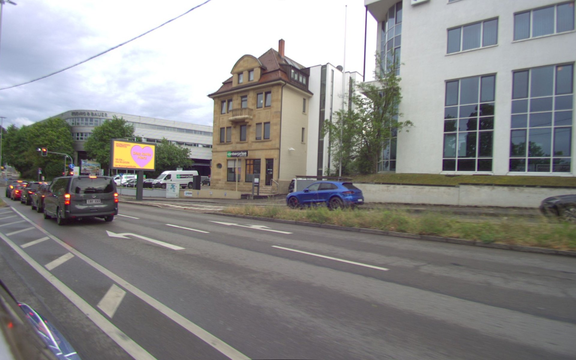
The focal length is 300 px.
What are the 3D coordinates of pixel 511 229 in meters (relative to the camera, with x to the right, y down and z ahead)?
(5.67, 1.23, 7.44)

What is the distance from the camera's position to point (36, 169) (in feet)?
244

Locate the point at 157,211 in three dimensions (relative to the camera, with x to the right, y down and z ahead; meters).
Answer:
(-7.80, 1.97, 18.46)

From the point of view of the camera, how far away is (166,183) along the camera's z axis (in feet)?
133

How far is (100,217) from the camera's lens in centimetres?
1155

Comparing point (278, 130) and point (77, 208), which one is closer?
point (77, 208)

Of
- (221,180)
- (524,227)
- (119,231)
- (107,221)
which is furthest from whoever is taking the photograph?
(221,180)

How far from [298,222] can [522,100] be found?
16056 mm

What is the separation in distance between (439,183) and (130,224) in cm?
1619

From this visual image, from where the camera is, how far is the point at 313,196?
16279 millimetres

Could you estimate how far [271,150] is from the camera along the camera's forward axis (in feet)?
98.0

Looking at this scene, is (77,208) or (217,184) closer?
(77,208)

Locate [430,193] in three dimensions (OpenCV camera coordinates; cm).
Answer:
(837, 82, 1700)

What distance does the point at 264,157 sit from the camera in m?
30.5

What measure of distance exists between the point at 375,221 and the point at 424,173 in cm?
1306

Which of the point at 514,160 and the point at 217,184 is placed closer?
the point at 514,160

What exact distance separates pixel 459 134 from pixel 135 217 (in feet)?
65.9

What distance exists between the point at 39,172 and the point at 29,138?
24.9ft

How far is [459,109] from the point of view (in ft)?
64.5

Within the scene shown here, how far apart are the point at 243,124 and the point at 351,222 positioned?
24.4 meters

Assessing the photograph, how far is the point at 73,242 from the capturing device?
8144 mm

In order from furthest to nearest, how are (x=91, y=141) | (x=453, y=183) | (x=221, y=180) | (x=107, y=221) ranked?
(x=91, y=141)
(x=221, y=180)
(x=453, y=183)
(x=107, y=221)

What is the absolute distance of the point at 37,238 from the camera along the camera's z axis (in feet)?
29.0
